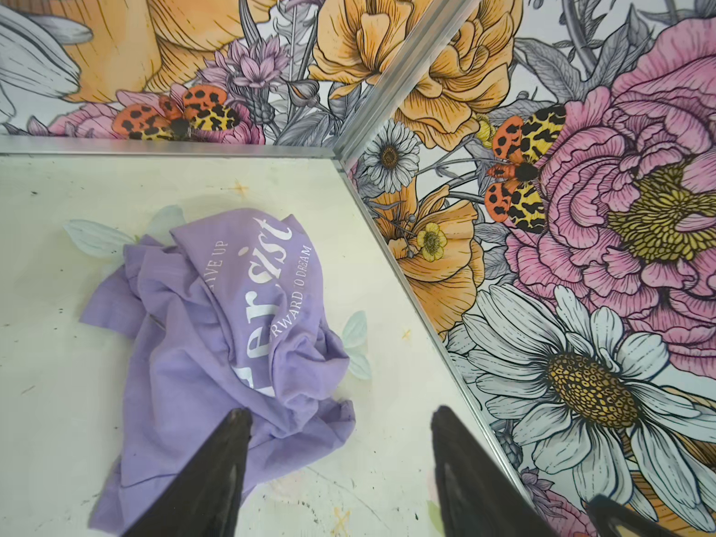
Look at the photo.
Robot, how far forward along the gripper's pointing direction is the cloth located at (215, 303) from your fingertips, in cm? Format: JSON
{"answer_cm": 14.1}
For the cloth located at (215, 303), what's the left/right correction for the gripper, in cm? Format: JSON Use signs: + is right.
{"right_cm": -9.7}
